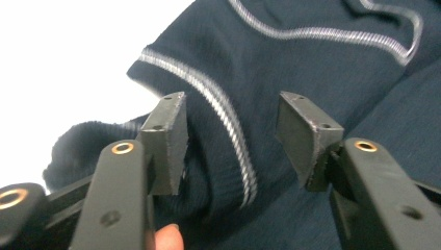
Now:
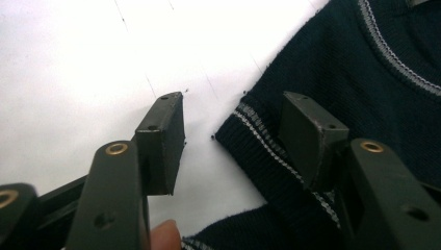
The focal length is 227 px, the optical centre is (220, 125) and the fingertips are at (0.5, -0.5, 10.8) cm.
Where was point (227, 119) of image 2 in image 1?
[134, 62]
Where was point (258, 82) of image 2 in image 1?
[159, 39]
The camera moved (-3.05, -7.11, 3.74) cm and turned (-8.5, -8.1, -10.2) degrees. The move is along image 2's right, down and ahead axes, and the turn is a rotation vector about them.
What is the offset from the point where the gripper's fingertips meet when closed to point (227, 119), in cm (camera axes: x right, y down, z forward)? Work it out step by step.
Same point in image 1: (134, 62)
Lens distortion: small
Corrected for the turn = (134, 62) rotated by (8.5, 8.1, 10.2) degrees = (181, 15)
Disparity in y = 15 - 119 = -104 px
Pixels from centre = 15 - 125 = -110 px
Depth = (focal length * move down - pixels from centre * move ahead) / disparity = (227 * (-7.11) - (-110) * 3.74) / (-104) = (-1613.97 - (-411.4)) / (-104) = -1202.57 / (-104) = 11.6 cm
Right of the camera = (x - centre x) * depth / focal length = (227 - 220) * 11.6 / 227 = 0.4 cm
Down from the camera = (y - centre y) * depth / focal length = (119 - 125) * 11.6 / 227 = -0.3 cm
From the fingertips = (right, down, depth) - fingertips = (0.4, -0.3, 11.6) - (0.5, -0.5, 10.8) = (-0.1, 0.2, 0.8) cm
Would the fingertips close on that exact spot? maybe
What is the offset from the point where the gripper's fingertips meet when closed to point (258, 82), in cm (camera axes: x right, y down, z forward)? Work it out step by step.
Same point in image 1: (159, 39)
Lens distortion: small
Corrected for the turn = (159, 39) rotated by (8.5, 8.1, 10.2) degrees = (209, -7)
Disparity in y = -7 - 82 = -89 px
Pixels from centre = -7 - 125 = -132 px
Depth = (focal length * move down - pixels from centre * move ahead) / disparity = (227 * (-7.11) - (-132) * 3.74) / (-89) = (-1613.97 - (-493.68)) / (-89) = -1120.29 / (-89) = 12.6 cm
Right of the camera = (x - centre x) * depth / focal length = (258 - 220) * 12.6 / 227 = 2.1 cm
Down from the camera = (y - centre y) * depth / focal length = (82 - 125) * 12.6 / 227 = -2.4 cm
From the fingertips = (right, down, depth) - fingertips = (2.1, -2.4, 12.6) - (0.5, -0.5, 10.8) = (1.6, -1.9, 1.8) cm
Would the fingertips close on that exact spot? no
